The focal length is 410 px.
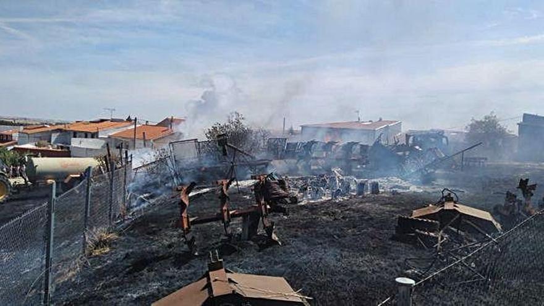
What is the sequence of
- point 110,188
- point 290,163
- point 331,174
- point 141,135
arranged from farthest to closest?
point 141,135
point 290,163
point 331,174
point 110,188

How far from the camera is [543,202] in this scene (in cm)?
1435

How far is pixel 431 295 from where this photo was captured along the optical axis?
6.80m

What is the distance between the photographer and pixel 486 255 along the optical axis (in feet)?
27.6

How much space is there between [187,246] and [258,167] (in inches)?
535

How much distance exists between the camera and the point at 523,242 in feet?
31.6

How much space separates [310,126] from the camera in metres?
50.2

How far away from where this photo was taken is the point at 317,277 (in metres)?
7.77

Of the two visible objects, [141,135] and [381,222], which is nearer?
[381,222]

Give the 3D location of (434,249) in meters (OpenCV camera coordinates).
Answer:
(3.66, 2.17, 9.23)

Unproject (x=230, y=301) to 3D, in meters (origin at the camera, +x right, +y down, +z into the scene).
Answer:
(-0.38, 1.36, 3.74)

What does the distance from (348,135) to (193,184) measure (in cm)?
3911

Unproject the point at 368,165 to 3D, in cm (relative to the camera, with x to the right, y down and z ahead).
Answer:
(668, 90, 2828)

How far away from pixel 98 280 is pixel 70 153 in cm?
2414

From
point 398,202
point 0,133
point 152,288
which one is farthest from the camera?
point 0,133

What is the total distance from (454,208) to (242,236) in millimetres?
5430

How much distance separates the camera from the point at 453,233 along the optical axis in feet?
34.3

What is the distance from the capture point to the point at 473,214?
1022cm

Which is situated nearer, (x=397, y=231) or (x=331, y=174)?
(x=397, y=231)

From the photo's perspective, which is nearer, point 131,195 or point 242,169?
point 131,195

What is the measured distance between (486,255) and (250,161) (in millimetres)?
15806

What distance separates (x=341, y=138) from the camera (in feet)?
154

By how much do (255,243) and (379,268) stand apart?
10.4ft
